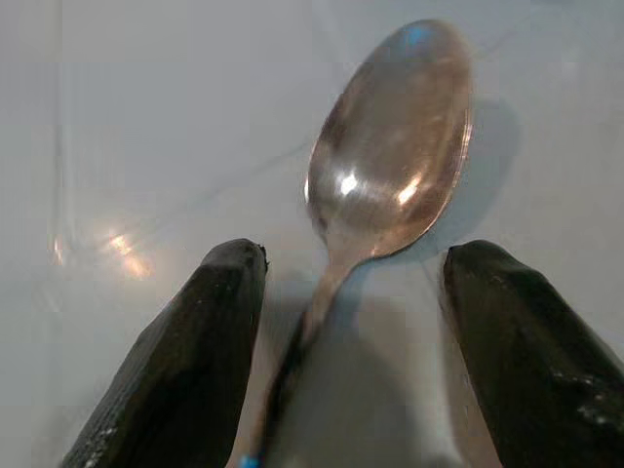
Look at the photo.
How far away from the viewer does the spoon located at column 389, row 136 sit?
The camera is 10.8 cm from the spoon located at column 389, row 136.
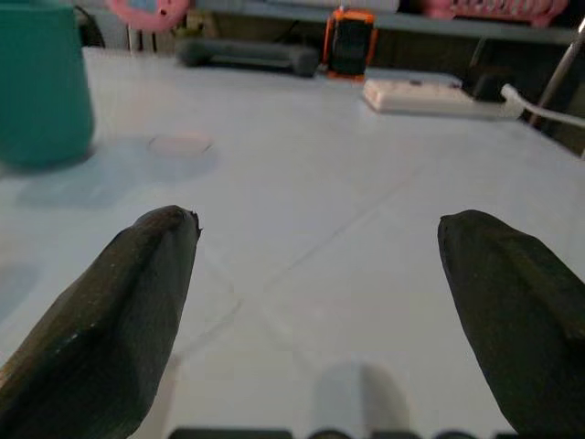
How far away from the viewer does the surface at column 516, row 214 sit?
The camera is 26.7 cm from the surface at column 516, row 214.
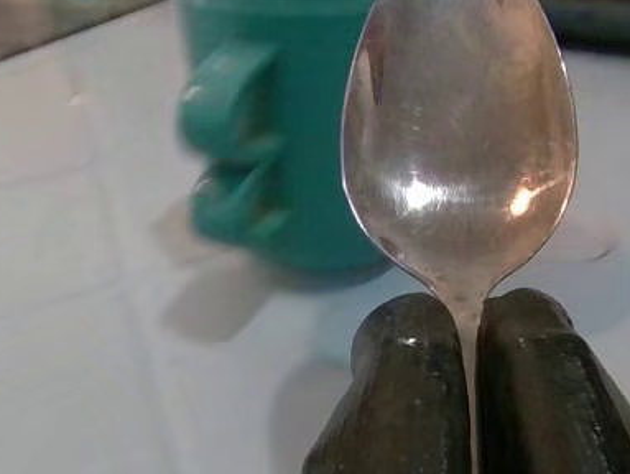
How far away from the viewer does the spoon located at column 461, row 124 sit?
The camera is 11.5 cm from the spoon located at column 461, row 124.
